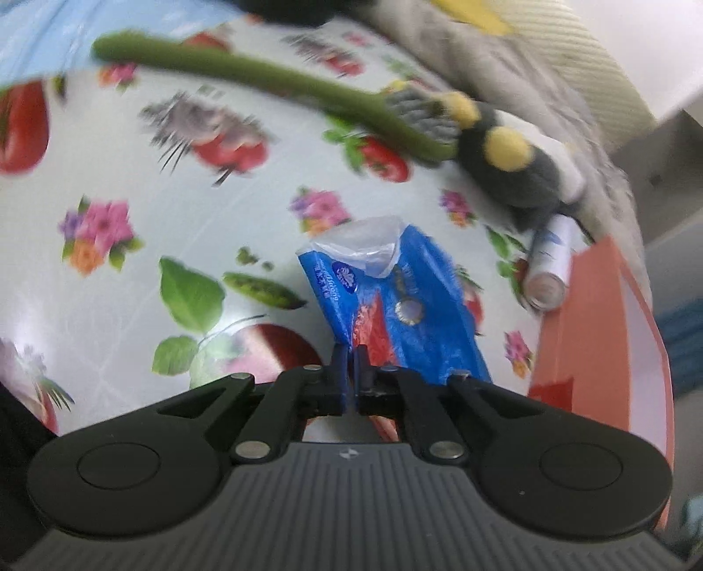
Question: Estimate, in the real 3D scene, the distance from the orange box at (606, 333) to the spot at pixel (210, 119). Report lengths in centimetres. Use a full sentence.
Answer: Measured point to point, the orange box at (606, 333) and the spot at pixel (210, 119) are 43.5 cm apart.

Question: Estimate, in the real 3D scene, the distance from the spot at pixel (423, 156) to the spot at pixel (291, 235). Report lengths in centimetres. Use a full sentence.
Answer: Measured point to point, the spot at pixel (423, 156) and the spot at pixel (291, 235) are 21.2 cm apart.

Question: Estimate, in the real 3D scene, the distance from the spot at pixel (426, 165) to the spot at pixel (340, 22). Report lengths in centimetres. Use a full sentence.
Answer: Measured point to point, the spot at pixel (426, 165) and the spot at pixel (340, 22) are 37.1 cm apart.

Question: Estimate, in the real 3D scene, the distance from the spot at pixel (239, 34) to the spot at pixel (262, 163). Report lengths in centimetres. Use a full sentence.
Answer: Measured point to point, the spot at pixel (239, 34) and the spot at pixel (262, 163) are 24.2 cm apart.

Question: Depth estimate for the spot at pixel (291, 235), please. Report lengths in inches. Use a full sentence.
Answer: From the viewpoint of this photo, the spot at pixel (291, 235) is 9.5 in away.

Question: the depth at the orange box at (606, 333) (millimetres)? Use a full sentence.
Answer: The depth of the orange box at (606, 333) is 260 mm.

